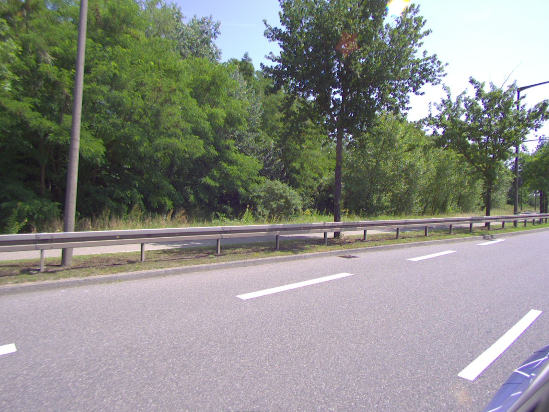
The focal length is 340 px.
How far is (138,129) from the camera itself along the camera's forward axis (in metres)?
12.6

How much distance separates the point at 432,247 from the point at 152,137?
1196 cm

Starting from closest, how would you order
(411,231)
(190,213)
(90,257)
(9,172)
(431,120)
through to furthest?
(90,257), (9,172), (411,231), (190,213), (431,120)

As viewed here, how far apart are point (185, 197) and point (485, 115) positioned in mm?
16328

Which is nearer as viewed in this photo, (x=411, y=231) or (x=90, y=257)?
(x=90, y=257)

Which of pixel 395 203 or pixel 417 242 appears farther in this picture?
pixel 395 203

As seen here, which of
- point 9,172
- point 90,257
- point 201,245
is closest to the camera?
point 90,257

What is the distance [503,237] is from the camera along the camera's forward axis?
1596 cm

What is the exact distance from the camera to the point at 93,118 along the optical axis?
39.4 ft

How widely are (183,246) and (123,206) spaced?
5.42 meters

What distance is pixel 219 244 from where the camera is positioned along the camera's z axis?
1051 centimetres

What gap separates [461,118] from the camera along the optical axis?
55.1 feet

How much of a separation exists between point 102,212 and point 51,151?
12.4 ft

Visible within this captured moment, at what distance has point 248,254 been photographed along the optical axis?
352 inches

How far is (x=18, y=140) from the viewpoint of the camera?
10.2 meters

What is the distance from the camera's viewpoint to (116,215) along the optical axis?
1368 centimetres

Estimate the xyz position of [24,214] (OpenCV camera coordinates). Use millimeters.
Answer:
(-8406, 289, 10904)

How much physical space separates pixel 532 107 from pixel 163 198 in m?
18.0

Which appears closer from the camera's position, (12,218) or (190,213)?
(12,218)

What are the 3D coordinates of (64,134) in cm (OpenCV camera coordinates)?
(-652, -214, 1014)

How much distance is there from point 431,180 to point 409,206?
4105mm

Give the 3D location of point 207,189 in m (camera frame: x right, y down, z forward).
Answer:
(-3.63, -0.86, 18.30)

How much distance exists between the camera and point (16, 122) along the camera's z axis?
417 inches
